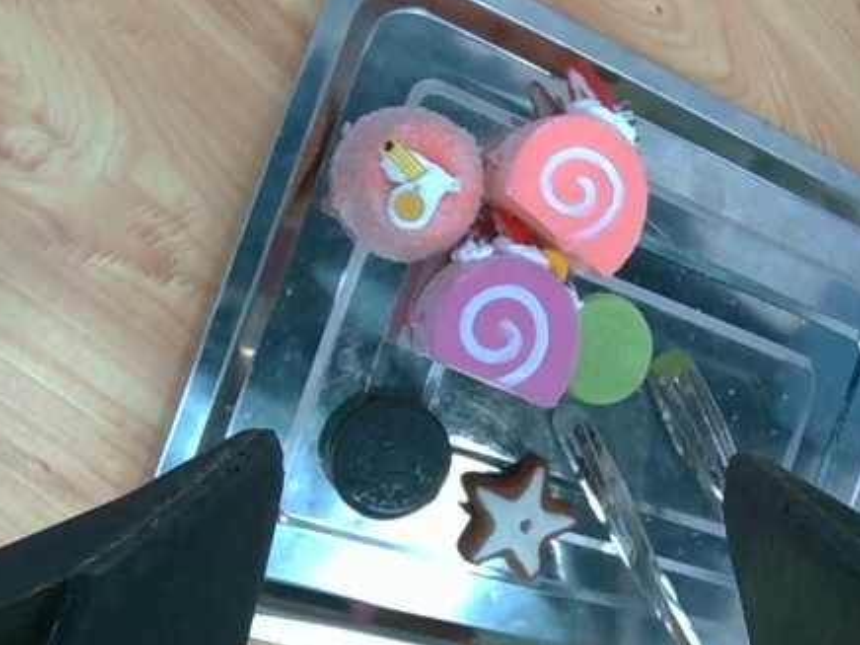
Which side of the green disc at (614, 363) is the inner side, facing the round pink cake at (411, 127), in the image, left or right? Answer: left
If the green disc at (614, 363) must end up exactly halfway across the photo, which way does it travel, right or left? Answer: left
